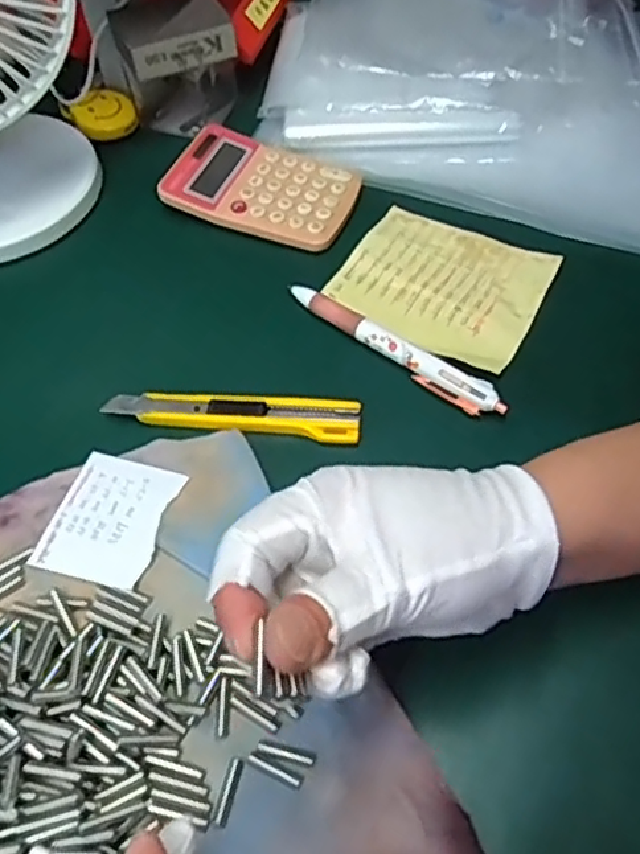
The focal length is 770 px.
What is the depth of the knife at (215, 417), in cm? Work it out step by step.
Edge pixels: (102, 408), (362, 423)
Actual size across the line of sight ≈ 13.4 cm
Apparent size = √((362 − 102)² + (423 − 408)²) = 260 px
Depth = focal length × actual size ÷ apparent size = 770 × 13.4 ÷ 260 = 39.7 cm
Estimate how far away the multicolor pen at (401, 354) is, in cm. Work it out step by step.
Edge pixels: (291, 295), (507, 412)
Actual size across the line of sight ≈ 13.6 cm
Apparent size = √((507 − 291)² + (412 − 295)²) = 246 px
Depth = focal length × actual size ÷ apparent size = 770 × 13.6 ÷ 246 = 42.6 cm
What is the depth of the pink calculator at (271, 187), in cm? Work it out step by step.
Edge pixels: (176, 161), (347, 221)
Actual size across the line of sight ≈ 11.7 cm
Apparent size = √((347 − 176)² + (221 − 161)²) = 181 px
Depth = focal length × actual size ÷ apparent size = 770 × 11.7 ÷ 181 = 49.8 cm
